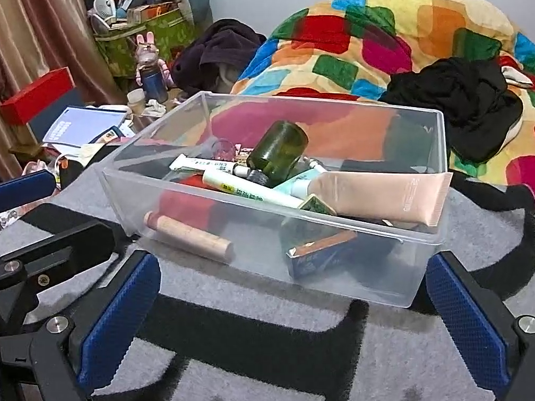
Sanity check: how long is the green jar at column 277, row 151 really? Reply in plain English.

The longest side of the green jar at column 277, row 151 is approximately 56 mm.

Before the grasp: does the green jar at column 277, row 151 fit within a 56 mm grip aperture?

yes

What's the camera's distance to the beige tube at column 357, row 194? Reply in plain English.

The beige tube at column 357, row 194 appears at a camera distance of 217 mm.

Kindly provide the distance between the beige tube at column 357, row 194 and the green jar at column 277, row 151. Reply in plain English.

As the crow flies, the beige tube at column 357, row 194 to the green jar at column 277, row 151 is 101 mm.

